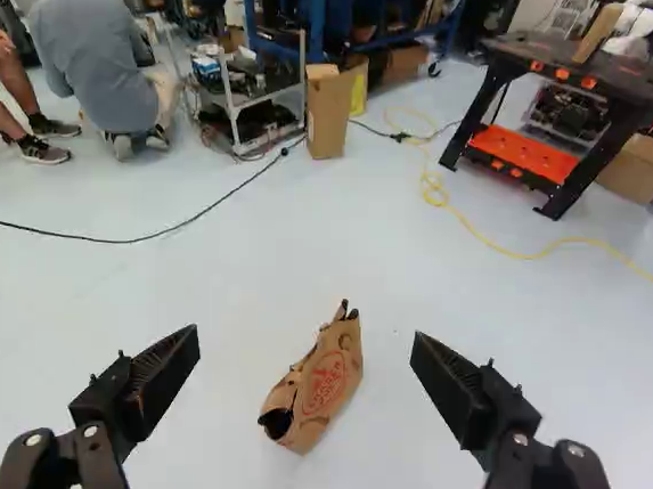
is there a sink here Nope.
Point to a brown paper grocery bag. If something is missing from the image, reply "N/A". (324, 389)
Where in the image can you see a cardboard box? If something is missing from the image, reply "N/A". (328, 108)
